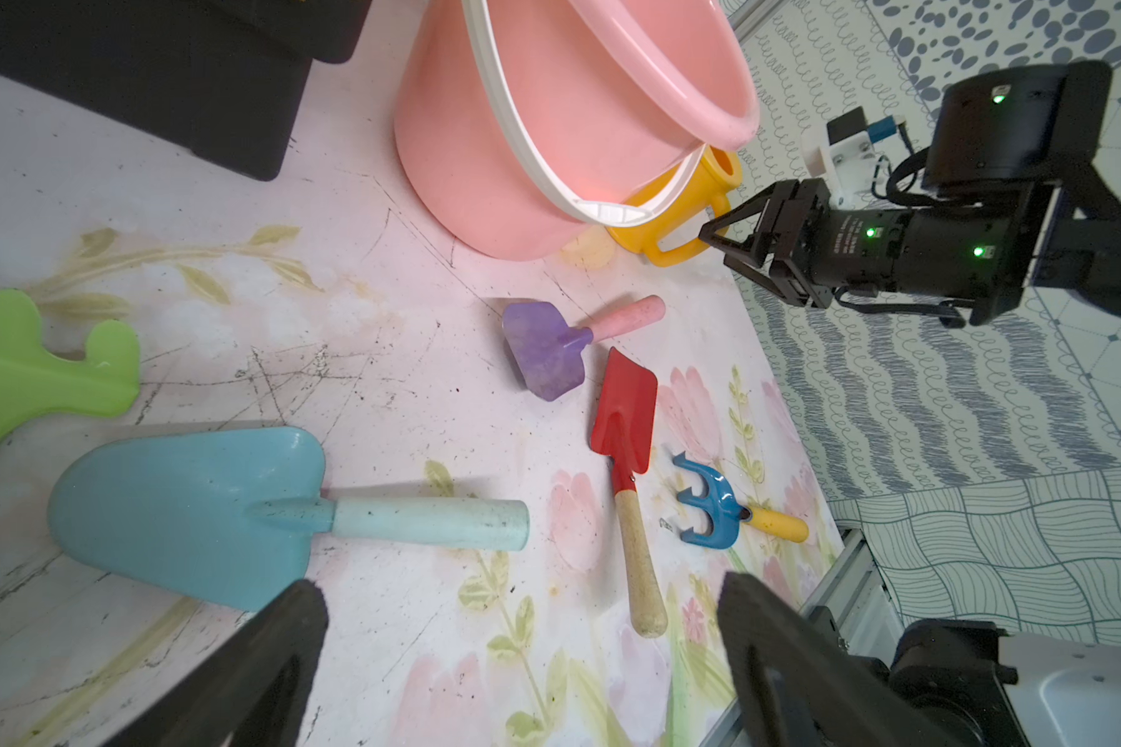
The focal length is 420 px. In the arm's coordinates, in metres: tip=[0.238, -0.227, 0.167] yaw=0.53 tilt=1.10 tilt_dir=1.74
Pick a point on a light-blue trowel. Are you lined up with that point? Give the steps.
Light-blue trowel: pixel (190, 511)
Spot straight below the gripper: (344, 610)
Error right in the picture ≈ -0.071 m
Error up in the picture ≈ 0.033 m
Picture right, in the arm's axes = (cos(yaw), sin(yaw)) = (cos(0.53), sin(0.53)) = (0.863, 0.506)
Picture up, in the arm's axes = (-sin(yaw), cos(yaw)) = (-0.506, 0.863)
Move = error right × picture right + error up × picture up = -0.071 × (0.863, 0.506) + 0.033 × (-0.506, 0.863) = (-0.078, -0.007) m
Goal = tip + move = (0.238, -0.227) + (-0.078, -0.007) = (0.160, -0.234) m
Distance to move = √((-0.078)² + (-0.007)²) = 0.078 m
Lined up (within 0.02 m)? 0.078 ≥ 0.02, so no
